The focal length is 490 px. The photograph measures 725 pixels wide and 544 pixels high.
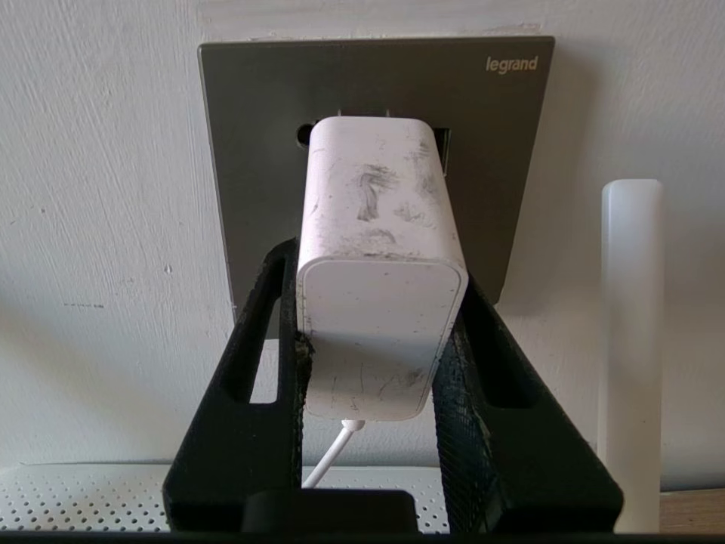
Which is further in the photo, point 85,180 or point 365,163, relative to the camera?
point 85,180

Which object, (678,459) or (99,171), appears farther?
(678,459)

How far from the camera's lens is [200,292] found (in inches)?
6.13

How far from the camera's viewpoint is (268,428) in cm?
7.5

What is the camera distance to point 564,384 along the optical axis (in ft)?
0.647

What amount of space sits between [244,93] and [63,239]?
7.3 centimetres

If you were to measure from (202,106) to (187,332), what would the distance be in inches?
2.96

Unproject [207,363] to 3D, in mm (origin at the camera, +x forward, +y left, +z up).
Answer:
(170, 55, -32)

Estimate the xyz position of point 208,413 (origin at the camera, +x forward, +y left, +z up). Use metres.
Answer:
(0.076, 0.025, -0.022)

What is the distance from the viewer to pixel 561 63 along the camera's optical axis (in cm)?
13.4

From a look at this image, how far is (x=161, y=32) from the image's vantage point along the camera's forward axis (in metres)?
0.118

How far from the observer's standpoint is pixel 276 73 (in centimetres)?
11.8

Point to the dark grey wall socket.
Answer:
(258, 113)

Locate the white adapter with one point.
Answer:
(380,248)

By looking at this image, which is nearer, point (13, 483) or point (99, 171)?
point (99, 171)

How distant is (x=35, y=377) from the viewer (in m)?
0.165

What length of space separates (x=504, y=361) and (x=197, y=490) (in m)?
0.058

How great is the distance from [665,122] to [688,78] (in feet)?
0.039

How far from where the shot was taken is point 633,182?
0.127 m
